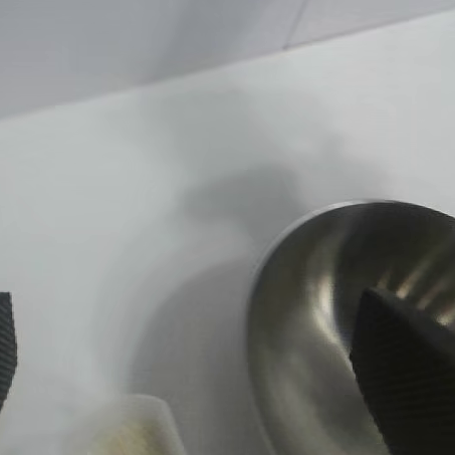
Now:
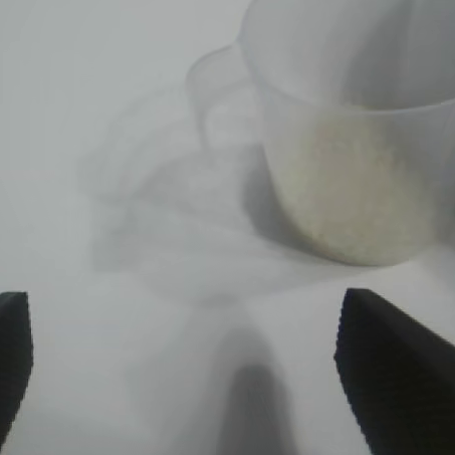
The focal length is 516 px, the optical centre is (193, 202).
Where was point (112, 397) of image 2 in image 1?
out of view
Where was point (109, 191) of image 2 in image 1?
out of view
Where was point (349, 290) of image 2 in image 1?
on the gripper
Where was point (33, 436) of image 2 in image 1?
out of view
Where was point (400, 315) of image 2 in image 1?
on the gripper
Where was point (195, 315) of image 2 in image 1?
out of view
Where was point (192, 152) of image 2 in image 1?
[16, 436]
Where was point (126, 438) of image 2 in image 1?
out of view
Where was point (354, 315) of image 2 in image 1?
on the gripper
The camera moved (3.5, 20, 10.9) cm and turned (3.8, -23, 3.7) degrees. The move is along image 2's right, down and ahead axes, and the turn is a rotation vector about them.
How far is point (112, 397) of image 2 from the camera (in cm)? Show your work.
Same point in image 1: out of view, so can't triangulate
Depth by eye ≈ 17.5 cm
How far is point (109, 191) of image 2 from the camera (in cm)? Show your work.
Same point in image 1: out of view, so can't triangulate
Depth by eye ≈ 22.9 cm
